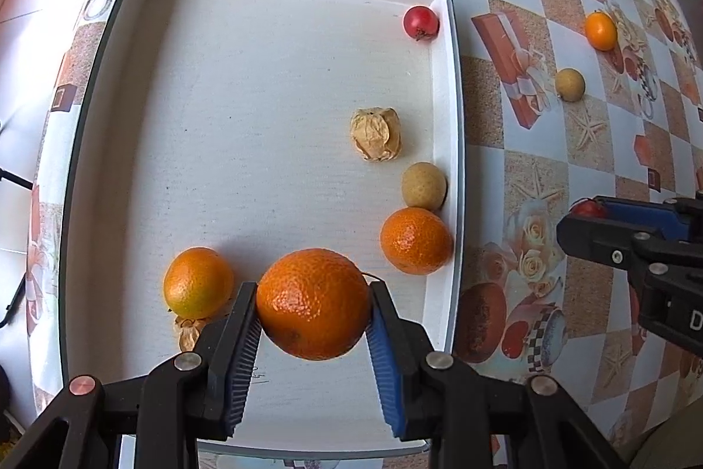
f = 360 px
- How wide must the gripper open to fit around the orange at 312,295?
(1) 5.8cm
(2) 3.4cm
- 2
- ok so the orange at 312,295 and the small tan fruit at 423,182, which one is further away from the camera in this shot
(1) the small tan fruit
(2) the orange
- 1
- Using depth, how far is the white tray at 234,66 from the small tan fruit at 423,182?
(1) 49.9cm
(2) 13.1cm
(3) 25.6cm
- 2
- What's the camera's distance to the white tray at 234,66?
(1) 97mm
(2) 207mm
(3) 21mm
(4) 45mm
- 2
